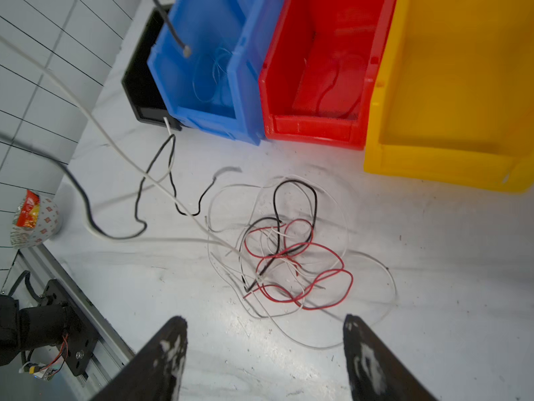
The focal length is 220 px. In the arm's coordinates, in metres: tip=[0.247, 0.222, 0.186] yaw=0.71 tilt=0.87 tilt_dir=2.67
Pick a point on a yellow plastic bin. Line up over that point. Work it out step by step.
Yellow plastic bin: at (481, 95)
Going straight down, the gripper lands at: (328, 300)
Offset right in the picture ≈ 0.166 m
Offset up in the picture ≈ 0.184 m
Picture right, in the arm's axes = (cos(yaw), sin(yaw)) = (cos(0.71), sin(0.71)) = (0.758, 0.652)
Picture up, in the arm's axes = (-sin(yaw), cos(yaw)) = (-0.652, 0.758)
Move = offset right · picture right + offset up · picture up = 0.166 · (0.758, 0.652) + 0.184 · (-0.652, 0.758) = (0.006, 0.248) m
Target = tip + move = (0.247, 0.222) + (0.006, 0.248) = (0.253, 0.470) m
Length of the move = √(0.006² + 0.248²) = 0.248 m
Lined up before the move (within 0.02 m)? 0.248 ≥ 0.02, so no
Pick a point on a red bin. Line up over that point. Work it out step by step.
Red bin: at (319, 71)
Going straight down, the gripper lands at: (328, 300)
Offset right in the picture ≈ 0.010 m (measured parallel to the ground, though from here the point appears left of the landing spot)
Offset up in the picture ≈ 0.275 m
Picture right, in the arm's axes = (cos(yaw), sin(yaw)) = (cos(0.71), sin(0.71)) = (0.758, 0.652)
Picture up, in the arm's axes = (-sin(yaw), cos(yaw)) = (-0.652, 0.758)
Move = offset right · picture right + offset up · picture up = 0.010 · (0.758, 0.652) + 0.275 · (-0.652, 0.758) = (-0.172, 0.215) m
Target = tip + move = (0.247, 0.222) + (-0.172, 0.215) = (0.075, 0.437) m
Length of the move = √((-0.172)² + 0.215²) = 0.275 m
Lined up before the move (within 0.02 m)? 0.275 ≥ 0.02, so no
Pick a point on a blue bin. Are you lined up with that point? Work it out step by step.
Blue bin: at (208, 85)
Going straight down, the gripper lands at: (328, 300)
Offset right in the picture ≈ -0.165 m
Offset up in the picture ≈ 0.300 m
Picture right, in the arm's axes = (cos(yaw), sin(yaw)) = (cos(0.71), sin(0.71)) = (0.758, 0.652)
Picture up, in the arm's axes = (-sin(yaw), cos(yaw)) = (-0.652, 0.758)
Move = offset right · picture right + offset up · picture up = -0.165 · (0.758, 0.652) + 0.300 · (-0.652, 0.758) = (-0.321, 0.120) m
Target = tip + move = (0.247, 0.222) + (-0.321, 0.120) = (-0.074, 0.342) m
Length of the move = √((-0.321)² + 0.120²) = 0.343 m
Lined up (within 0.02 m)? 0.343 ≥ 0.02, so no
